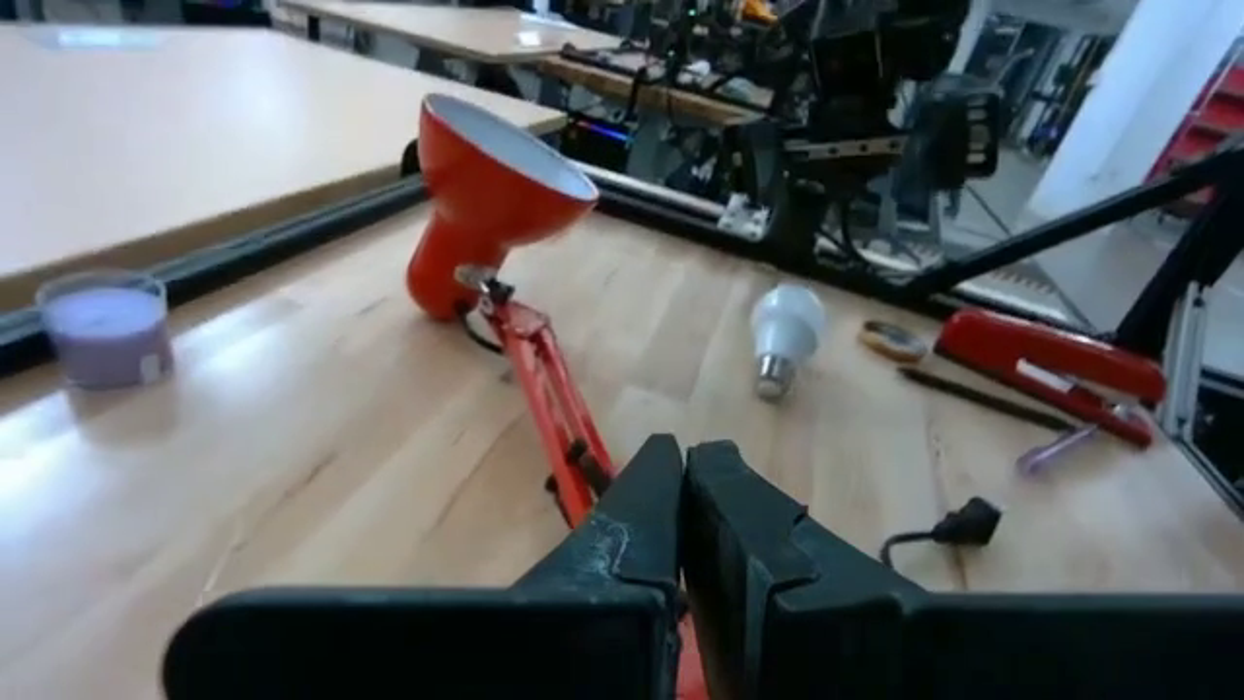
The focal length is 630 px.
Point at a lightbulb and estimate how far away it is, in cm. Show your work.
Pixel: (788, 312)
Endpoints: (755, 344), (818, 338)
Span in the image = √((818 − 755)² + (344 − 338)²) = 63 px
True span ≈ 4.9 cm
Depth = focal length × true span / span in the image = 630 × 4.9 / 63 = 49.0 cm
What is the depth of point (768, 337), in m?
0.474
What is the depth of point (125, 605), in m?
0.226
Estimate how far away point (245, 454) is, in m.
0.299
